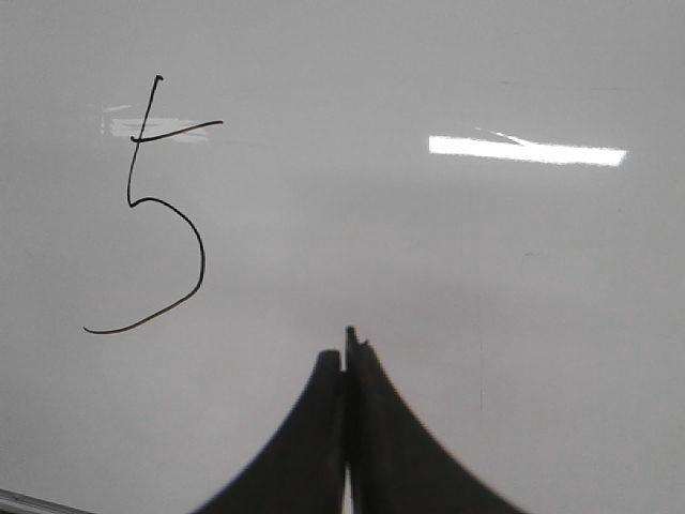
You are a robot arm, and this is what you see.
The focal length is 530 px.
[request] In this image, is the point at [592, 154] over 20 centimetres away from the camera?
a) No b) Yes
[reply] b
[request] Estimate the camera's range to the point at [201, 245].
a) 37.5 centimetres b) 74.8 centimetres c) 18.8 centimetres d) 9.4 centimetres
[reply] a
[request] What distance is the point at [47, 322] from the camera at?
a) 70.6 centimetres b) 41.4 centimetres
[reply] b
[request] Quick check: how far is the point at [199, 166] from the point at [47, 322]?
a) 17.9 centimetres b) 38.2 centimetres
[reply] a
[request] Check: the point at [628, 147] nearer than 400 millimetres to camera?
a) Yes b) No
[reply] a
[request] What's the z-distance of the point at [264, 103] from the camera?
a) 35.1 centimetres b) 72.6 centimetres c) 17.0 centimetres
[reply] a
